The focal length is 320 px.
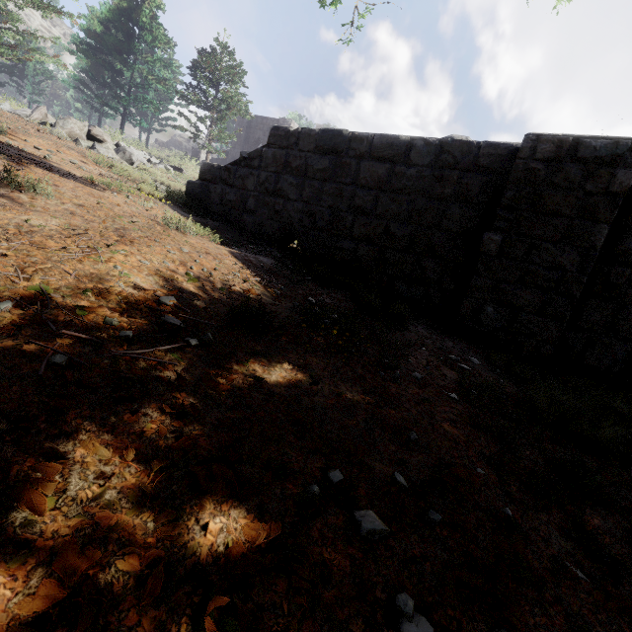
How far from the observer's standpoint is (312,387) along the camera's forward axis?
2195mm

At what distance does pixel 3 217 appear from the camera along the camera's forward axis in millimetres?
2330

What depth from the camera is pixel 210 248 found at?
14.0 ft

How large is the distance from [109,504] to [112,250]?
2236mm

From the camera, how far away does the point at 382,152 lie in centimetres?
557

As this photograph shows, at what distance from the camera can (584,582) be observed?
55.5 inches

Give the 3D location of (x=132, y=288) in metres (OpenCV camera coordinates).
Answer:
(-1.29, -0.19, 2.23)

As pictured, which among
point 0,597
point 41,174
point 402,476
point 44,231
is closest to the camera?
point 0,597

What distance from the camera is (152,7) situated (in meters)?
22.6

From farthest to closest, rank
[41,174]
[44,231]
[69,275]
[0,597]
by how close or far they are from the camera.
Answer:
[41,174]
[44,231]
[69,275]
[0,597]

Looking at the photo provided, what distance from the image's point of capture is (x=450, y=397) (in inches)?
107

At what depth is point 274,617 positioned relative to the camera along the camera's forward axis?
3.06 feet

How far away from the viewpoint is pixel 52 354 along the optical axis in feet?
4.64

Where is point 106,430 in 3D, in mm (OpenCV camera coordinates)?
(-815, 443, 1228)

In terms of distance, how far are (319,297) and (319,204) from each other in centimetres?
268

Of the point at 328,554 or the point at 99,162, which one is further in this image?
the point at 99,162

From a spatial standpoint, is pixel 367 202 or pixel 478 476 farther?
pixel 367 202

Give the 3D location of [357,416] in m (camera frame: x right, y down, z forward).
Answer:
(0.27, 0.66, 2.07)

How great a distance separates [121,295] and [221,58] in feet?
75.3

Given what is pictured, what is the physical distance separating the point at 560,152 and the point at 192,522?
5.55 meters

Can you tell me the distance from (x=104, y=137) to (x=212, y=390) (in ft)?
40.6

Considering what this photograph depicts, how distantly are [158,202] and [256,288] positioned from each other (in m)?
3.77

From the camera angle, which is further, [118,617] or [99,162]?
[99,162]
